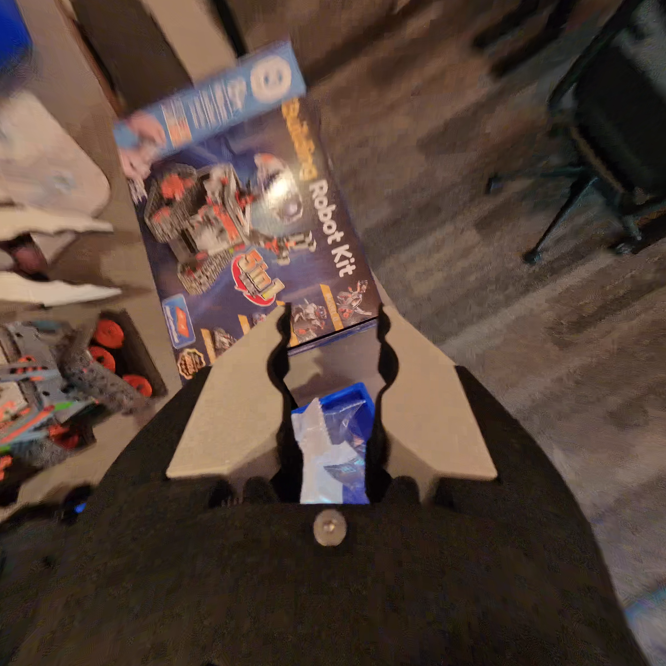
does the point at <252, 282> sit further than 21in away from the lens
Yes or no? No
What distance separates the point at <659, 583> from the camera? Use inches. About 44.6in
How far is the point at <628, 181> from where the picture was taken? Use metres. About 0.868m
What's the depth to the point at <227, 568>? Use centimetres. About 4.4cm
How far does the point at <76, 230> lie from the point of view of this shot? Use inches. About 11.3in
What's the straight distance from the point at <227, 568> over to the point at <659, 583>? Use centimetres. About 198.3cm
